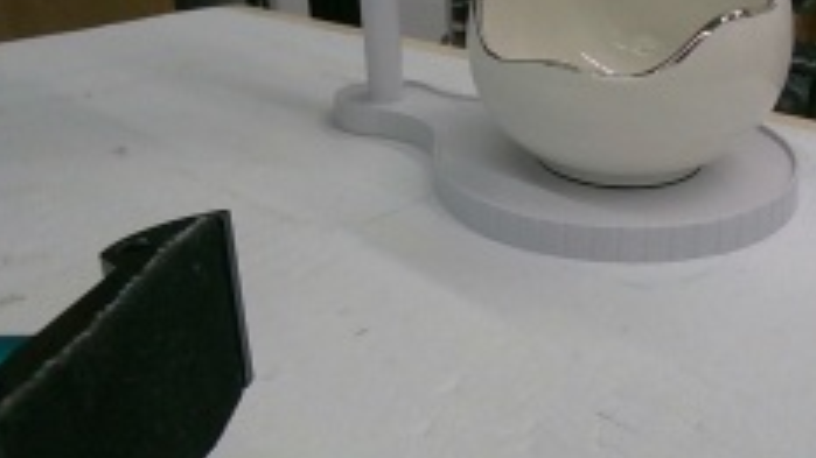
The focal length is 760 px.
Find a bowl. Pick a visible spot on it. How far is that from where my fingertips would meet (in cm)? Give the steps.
Where the fingertips would meet: pixel (584, 267), depth ~ 11.2 cm
Bowl: pixel (632, 26), depth ~ 36.5 cm
Ahead = object depth - fingertip depth = 36.5 - 11.2 = 25.3 cm
Right of the fingertips ~ 4.4 cm
Down from the fingertips ~ -9.7 cm
Distance = sqrt(ahead**2 + right**2 + down**2) = sqrt(25.3**2 + 4.4**2 + (-9.7)**2) = 27.5 cm
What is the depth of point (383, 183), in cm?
35.8
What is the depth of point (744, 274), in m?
0.28
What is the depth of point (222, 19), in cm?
67.7
